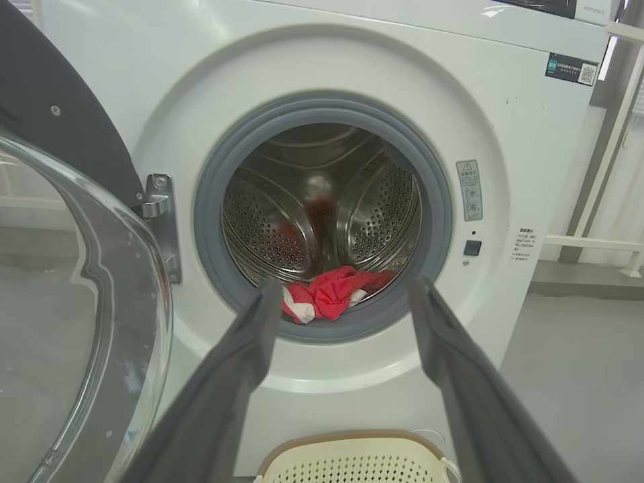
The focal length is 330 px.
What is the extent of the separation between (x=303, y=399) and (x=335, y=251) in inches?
14.97

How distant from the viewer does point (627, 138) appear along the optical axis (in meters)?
1.16

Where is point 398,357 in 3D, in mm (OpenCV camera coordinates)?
(118, 177, 493)

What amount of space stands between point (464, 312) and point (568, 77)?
32.8cm

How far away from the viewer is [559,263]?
5.013 ft

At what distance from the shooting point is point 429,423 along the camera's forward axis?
20.62 inches

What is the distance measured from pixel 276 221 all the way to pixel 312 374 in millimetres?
378

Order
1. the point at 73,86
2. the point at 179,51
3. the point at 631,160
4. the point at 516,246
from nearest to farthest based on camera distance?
the point at 73,86 → the point at 179,51 → the point at 516,246 → the point at 631,160

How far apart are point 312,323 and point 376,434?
210 millimetres

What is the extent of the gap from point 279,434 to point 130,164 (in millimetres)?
437

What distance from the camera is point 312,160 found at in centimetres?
70.1

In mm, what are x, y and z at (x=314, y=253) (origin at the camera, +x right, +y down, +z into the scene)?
(-15, 31, 806)

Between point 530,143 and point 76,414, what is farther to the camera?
point 530,143

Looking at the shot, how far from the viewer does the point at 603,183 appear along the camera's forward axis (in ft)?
4.16

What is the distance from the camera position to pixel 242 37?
315 mm

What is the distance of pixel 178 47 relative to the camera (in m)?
0.32

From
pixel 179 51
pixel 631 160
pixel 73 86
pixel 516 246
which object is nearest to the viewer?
pixel 73 86

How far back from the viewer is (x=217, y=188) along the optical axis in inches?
15.21

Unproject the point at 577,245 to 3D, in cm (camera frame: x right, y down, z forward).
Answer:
(118.7, 2.2, 140.9)

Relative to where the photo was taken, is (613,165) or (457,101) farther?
(613,165)

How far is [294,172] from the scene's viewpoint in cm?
71.0

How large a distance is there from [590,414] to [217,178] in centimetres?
98.2

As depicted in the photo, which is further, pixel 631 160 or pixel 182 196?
pixel 631 160
